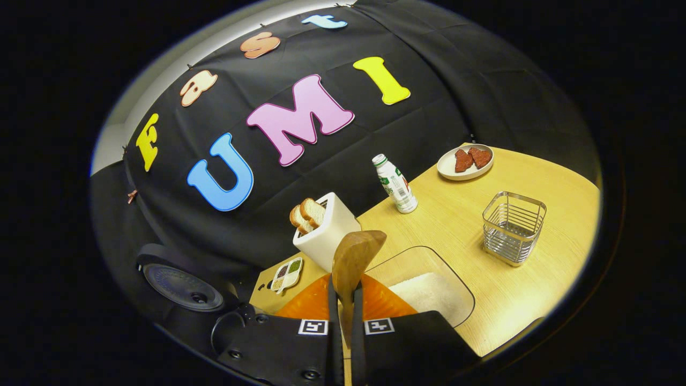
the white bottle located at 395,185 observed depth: 44 centimetres
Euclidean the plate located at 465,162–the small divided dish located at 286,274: 73 centimetres
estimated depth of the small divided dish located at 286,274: 52 centimetres
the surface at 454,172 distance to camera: 46 centimetres
